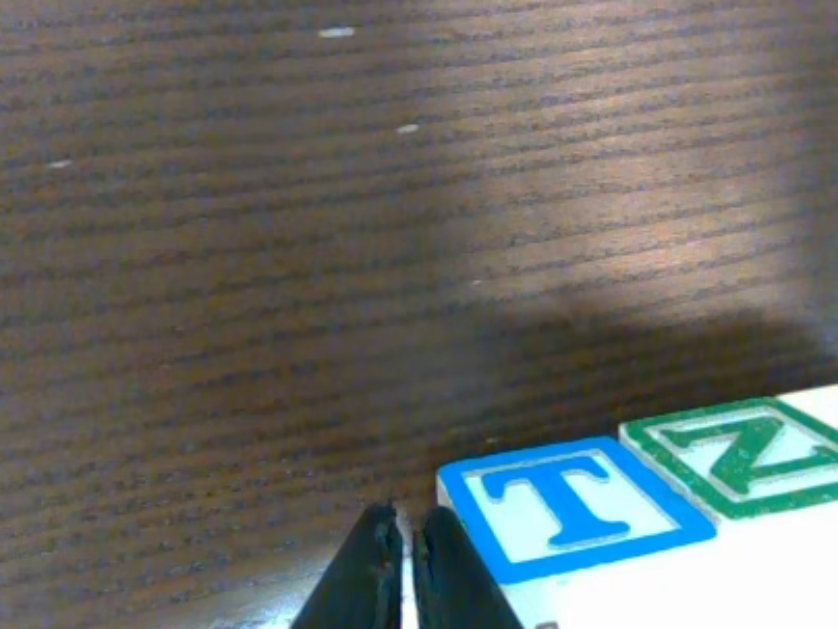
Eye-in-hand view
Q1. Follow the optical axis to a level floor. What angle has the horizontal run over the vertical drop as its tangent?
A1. Roughly 16 deg.

